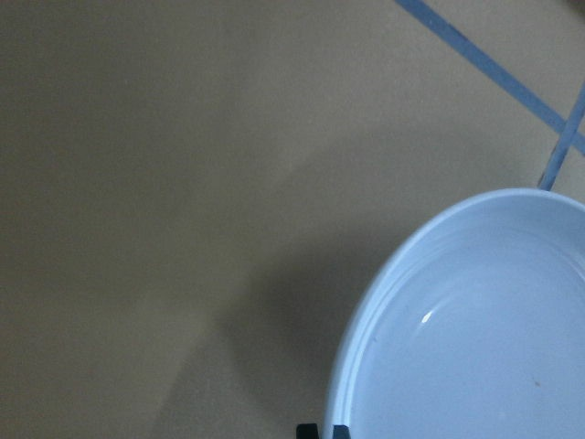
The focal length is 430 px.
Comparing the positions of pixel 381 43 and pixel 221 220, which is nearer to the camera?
pixel 221 220

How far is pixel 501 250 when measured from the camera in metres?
0.204

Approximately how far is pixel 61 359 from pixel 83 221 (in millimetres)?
58

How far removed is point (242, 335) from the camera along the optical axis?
0.201m

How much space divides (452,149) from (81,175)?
0.605 feet

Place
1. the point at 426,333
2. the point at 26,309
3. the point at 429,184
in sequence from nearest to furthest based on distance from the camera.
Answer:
the point at 26,309 < the point at 426,333 < the point at 429,184

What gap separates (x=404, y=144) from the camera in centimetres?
22.2

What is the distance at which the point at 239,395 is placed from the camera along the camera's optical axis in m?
0.202

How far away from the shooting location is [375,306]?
182 millimetres

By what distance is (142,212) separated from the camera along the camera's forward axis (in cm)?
18.3

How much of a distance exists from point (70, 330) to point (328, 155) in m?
0.139

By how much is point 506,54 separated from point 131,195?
21.6 cm

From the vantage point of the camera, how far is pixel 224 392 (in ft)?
0.655

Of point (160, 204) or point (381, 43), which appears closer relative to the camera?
point (160, 204)

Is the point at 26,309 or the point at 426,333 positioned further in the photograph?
the point at 426,333

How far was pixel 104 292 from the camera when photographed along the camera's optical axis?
18.1 centimetres

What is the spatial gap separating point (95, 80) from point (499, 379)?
229 mm

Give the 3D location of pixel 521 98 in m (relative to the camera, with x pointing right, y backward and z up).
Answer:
(0.132, -0.245, 0.071)

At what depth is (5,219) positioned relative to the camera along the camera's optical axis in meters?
0.167

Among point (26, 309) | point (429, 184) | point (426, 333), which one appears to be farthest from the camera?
point (429, 184)

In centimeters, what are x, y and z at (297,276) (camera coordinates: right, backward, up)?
(0.2, -20.8, -2.7)

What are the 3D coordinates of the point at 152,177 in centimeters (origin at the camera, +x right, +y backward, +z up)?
(-6.1, -18.4, 1.9)

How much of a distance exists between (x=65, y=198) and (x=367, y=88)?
148 millimetres
